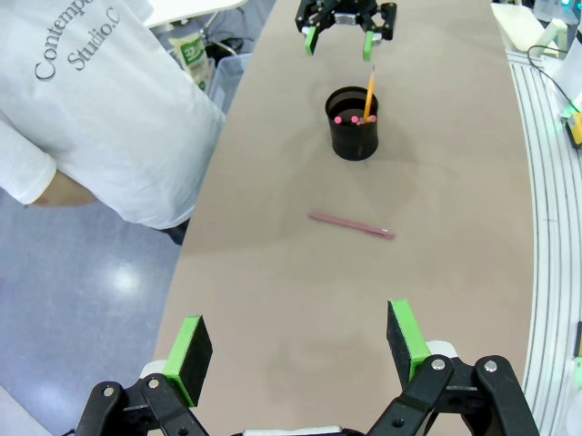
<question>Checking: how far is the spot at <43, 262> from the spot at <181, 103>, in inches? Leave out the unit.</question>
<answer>85.8</answer>
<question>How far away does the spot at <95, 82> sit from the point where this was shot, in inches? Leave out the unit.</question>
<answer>17.0</answer>
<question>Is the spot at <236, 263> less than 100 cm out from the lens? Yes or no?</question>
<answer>Yes.</answer>
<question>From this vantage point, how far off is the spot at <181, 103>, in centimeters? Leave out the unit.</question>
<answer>61.1</answer>
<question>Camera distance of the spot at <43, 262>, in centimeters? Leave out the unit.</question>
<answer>195.3</answer>
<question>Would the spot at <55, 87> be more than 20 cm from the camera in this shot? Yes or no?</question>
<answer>Yes.</answer>
